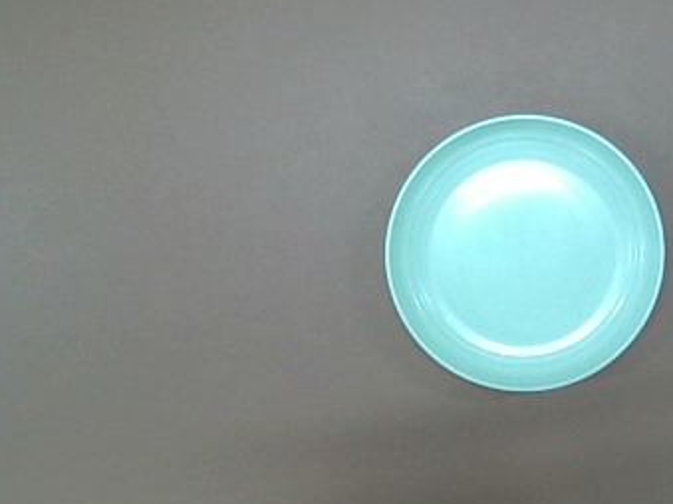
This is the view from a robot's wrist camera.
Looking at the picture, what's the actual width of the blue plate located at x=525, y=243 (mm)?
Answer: 196 millimeters.
